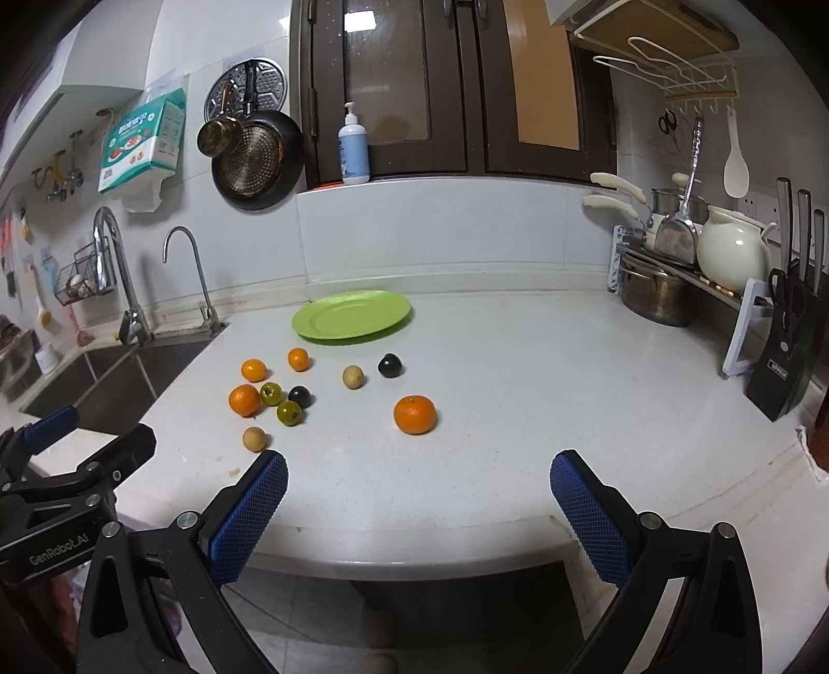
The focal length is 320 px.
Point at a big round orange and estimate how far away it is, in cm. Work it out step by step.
Position in the image: (415, 415)
Endpoints: (393, 414), (436, 414)
Size in pixels = 436 − 393 = 43 px
Actual size ≈ 4.2 cm
Depth = focal length × actual size / size in pixels = 320 × 4.2 / 43 = 31.3 cm
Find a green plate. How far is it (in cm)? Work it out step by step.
Position in the image: (361, 312)
Endpoints: (292, 323), (410, 306)
Size in pixels = √((410 − 292)² + (323 − 306)²) = 119 px
Actual size ≈ 21.7 cm
Depth = focal length × actual size / size in pixels = 320 × 21.7 / 119 = 58.4 cm
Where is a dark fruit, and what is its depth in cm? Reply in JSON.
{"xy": [389, 366], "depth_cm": 39.9}
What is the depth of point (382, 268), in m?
0.669
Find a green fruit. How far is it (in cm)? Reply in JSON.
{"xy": [289, 412], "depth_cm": 32.3}
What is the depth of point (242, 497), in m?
0.076
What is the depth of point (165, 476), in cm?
25.1
